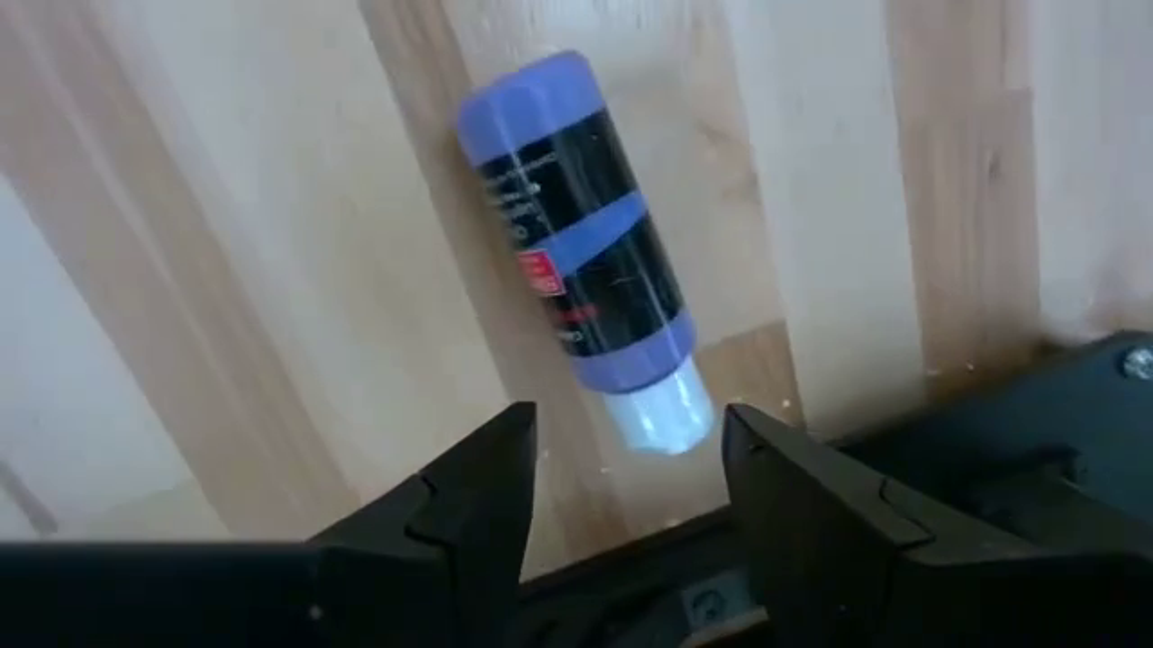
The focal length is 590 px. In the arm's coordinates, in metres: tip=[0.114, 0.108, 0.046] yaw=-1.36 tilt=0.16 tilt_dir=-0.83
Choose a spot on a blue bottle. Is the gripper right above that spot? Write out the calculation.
Blue bottle: pixel (577, 234)
Going straight down, the gripper lands at: (601, 364)
Gap right in the image ≈ -0.006 m
Gap up in the image ≈ 0.032 m
Image right, in the arm's axes = (cos(yaw), sin(yaw)) = (cos(-1.36), sin(-1.36)) = (0.209, -0.978)
Image up, in the arm's axes = (-sin(yaw), cos(yaw)) = (0.978, 0.209)
Move = gap right × image right + gap up × image up = -0.006 × (0.209, -0.978) + 0.032 × (0.978, 0.209) = (0.030, 0.013) m
Target = tip + move = (0.114, 0.108) + (0.030, 0.013) = (0.144, 0.121) m
Length of the move = √(0.030² + 0.013²) = 0.033 m
Lined up (within 0.02 m)? 0.033 ≥ 0.02, so no
